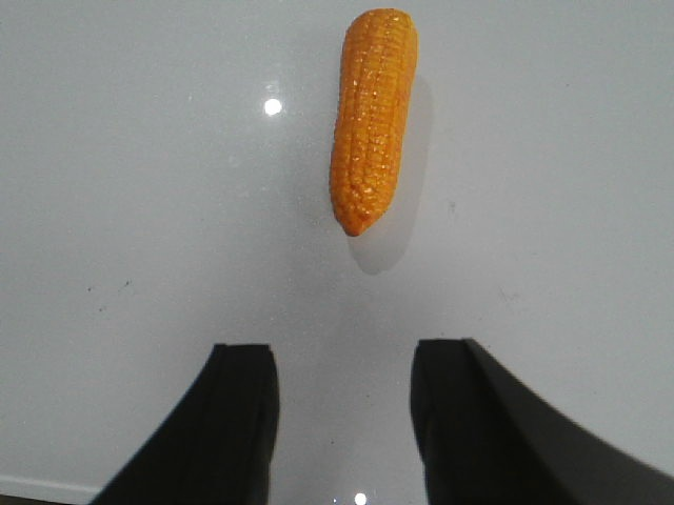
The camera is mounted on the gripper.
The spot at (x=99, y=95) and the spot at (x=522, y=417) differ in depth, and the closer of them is the spot at (x=522, y=417).
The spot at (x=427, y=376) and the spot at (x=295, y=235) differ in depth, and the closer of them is the spot at (x=427, y=376).
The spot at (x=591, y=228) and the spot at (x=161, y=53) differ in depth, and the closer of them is the spot at (x=591, y=228).
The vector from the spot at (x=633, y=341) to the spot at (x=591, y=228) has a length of 2.5 inches.
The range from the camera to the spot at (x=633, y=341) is 11.0 inches.
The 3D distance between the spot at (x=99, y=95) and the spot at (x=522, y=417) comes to 13.9 inches.
